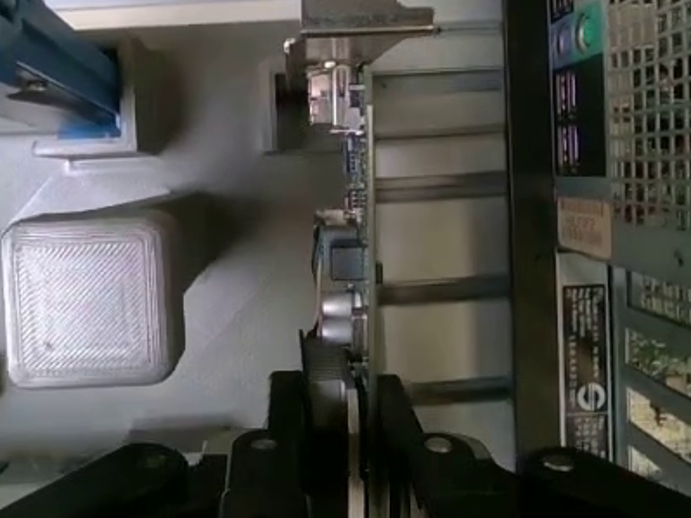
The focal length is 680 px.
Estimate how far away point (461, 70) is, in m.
0.26
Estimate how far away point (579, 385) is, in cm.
24.5
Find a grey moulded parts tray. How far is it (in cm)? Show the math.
Position in the image: (96, 279)
Endpoints: (6, 299), (184, 290)
Span in pixels = sqrt((184 - 6)**2 + (299 - 290)**2) = 178 px
Real span ~ 3.0 cm
Distance = focal length * real span / span in pixels = 680 * 3.0 / 178 = 11.5 cm
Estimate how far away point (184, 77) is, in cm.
25.6
